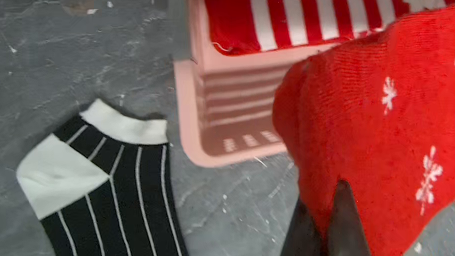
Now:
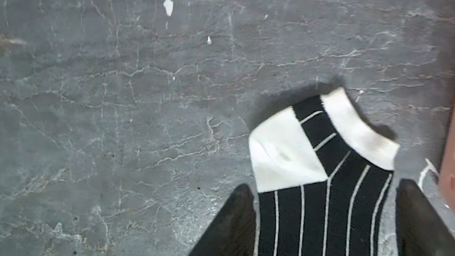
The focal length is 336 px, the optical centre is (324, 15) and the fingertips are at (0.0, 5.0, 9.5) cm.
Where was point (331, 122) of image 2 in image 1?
[97, 129]
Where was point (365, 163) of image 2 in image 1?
[137, 147]
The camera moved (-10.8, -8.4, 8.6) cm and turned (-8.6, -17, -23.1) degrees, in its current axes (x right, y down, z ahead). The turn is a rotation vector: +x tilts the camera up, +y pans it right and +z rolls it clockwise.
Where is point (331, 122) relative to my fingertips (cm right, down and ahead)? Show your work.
Same point in image 1: (97, 129)
Lens distortion: small
With the camera's turn undone = (97, 129) rotated by (8.6, 17, 23.1) degrees = (210, 1)
Shift in x = 210 - 331 = -121 px
Pixels from centre = 210 - 324 = -114 px
Depth = (focal length * move right - pixels from centre * move ahead) / shift = (336 * (-10.8) - (-114) * 8.6) / (-121) = (-3628.8 - (-980.4)) / (-121) = -2648.4 / (-121) = 21.9 cm
Right of the camera ≈ 0.4 cm
Down from the camera ≈ 6.5 cm
Offset = (right, down, depth) - fingertips = (0.4, 6.5, 21.9) - (0.0, 5.0, 9.5) = (0.4, 1.5, 12.4) cm
Is that point where the fingertips would close? no
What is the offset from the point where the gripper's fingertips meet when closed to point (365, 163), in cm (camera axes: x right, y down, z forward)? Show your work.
Same point in image 1: (137, 147)
Lens distortion: small
With the camera's turn undone = (137, 147) rotated by (8.6, 17, 23.1) degrees = (232, 28)
Shift in y = 28 - 163 = -135 px
Pixels from centre = 28 - 15 = 13 px
Depth = (focal length * move down - pixels from centre * move ahead) / shift = (336 * (-8.4) - 13 * 8.6) / (-135) = (-2822.4 - 111.8) / (-135) = -2934.2 / (-135) = 21.7 cm
Right of the camera ≈ 2.6 cm
Down from the camera ≈ 9.0 cm
Offset = (right, down, depth) - fingertips = (2.6, 9.0, 21.7) - (0.0, 5.0, 9.5) = (2.6, 4.0, 12.2) cm
Is that point where the fingertips would close? no
